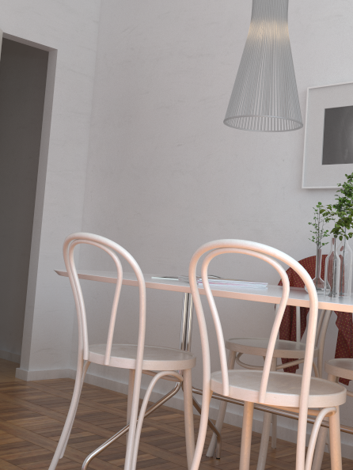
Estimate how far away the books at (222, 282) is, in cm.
255.8
